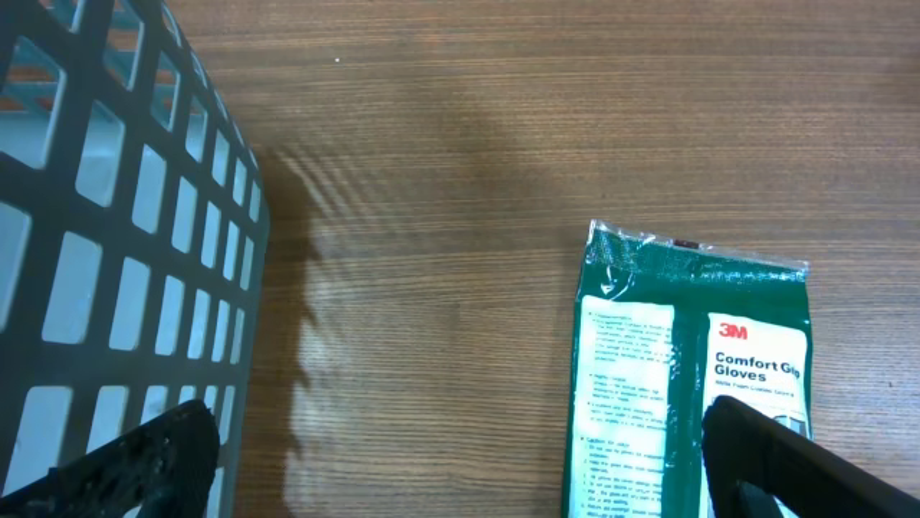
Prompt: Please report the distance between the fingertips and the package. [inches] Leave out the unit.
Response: 8.2

